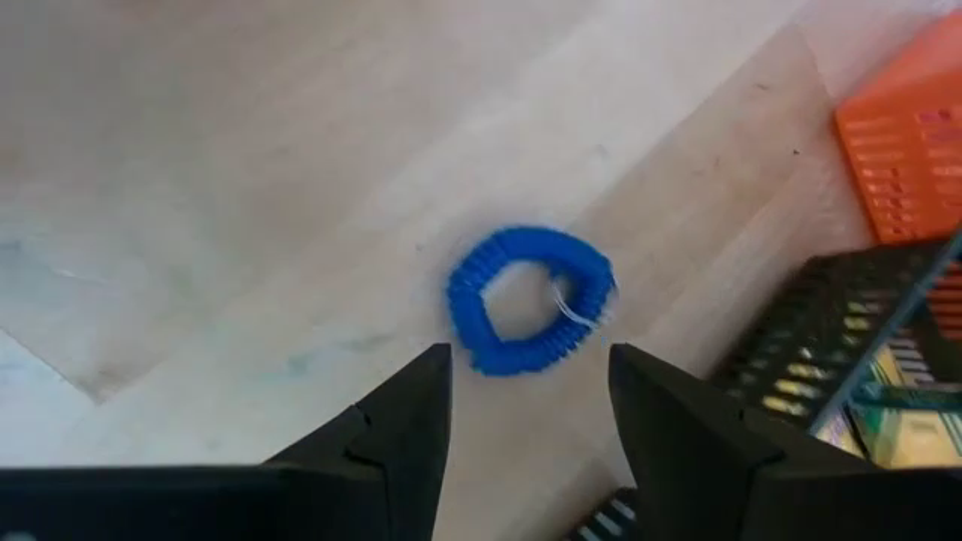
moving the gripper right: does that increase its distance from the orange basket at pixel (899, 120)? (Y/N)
N
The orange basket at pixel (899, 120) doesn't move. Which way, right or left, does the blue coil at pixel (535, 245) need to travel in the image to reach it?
Right
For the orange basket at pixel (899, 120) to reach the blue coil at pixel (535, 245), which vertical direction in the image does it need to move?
Down
